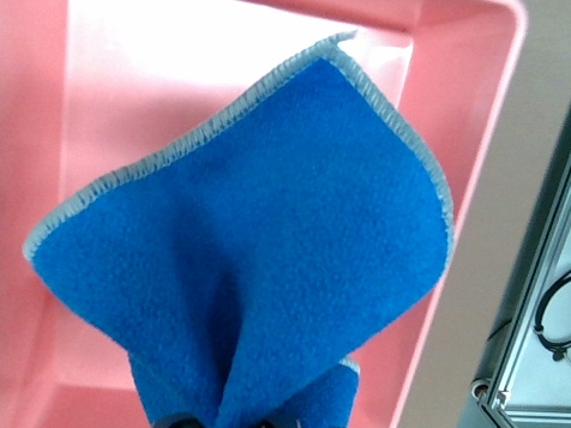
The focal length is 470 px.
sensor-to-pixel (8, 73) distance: 0.216 m.
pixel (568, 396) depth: 1.326 m.
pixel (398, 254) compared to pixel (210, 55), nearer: Pixel (398, 254).
